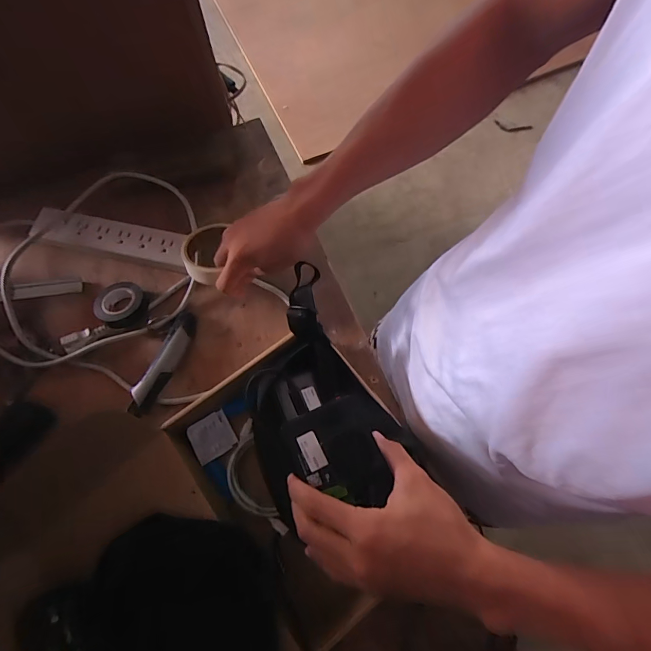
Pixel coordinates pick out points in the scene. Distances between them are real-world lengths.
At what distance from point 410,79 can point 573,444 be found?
1.100ft

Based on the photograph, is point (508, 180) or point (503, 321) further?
point (508, 180)

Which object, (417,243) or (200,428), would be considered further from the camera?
(417,243)

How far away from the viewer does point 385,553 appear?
28.0 centimetres

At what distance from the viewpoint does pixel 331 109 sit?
1.853 meters

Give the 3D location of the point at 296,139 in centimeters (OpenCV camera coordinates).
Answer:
(-12.7, -82.8, 176.9)

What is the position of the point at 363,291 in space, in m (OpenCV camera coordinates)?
(0.138, -0.125, 1.450)

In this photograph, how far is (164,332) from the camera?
1.770 ft

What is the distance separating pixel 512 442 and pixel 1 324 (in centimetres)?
62.9

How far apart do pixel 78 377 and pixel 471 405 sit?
48.9 cm

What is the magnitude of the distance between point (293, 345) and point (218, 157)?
0.352 meters

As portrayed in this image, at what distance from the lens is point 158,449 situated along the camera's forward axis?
42.5 cm

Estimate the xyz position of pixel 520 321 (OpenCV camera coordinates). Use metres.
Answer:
(0.132, -0.003, 0.270)

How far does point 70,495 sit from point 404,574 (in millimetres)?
351

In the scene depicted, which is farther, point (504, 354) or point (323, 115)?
point (323, 115)

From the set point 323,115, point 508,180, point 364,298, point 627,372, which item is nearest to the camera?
point 627,372

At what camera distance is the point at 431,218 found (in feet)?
5.153

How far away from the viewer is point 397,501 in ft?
1.004

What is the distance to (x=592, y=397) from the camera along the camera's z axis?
0.231m

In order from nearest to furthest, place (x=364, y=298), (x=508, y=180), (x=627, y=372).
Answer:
(x=627, y=372) < (x=364, y=298) < (x=508, y=180)

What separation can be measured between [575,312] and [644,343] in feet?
0.129

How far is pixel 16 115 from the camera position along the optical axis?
1.750 ft

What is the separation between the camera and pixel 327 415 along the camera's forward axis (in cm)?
34.4
